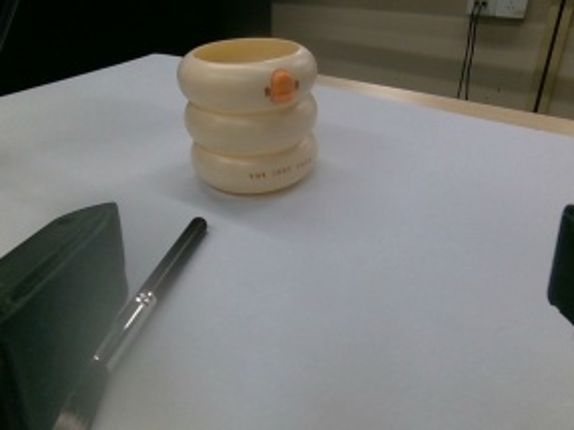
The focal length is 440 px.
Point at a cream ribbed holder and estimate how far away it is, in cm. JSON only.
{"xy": [247, 77], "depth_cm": 28.2}
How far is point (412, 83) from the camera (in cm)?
163.2
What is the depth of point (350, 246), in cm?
27.6
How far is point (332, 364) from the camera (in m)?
0.201
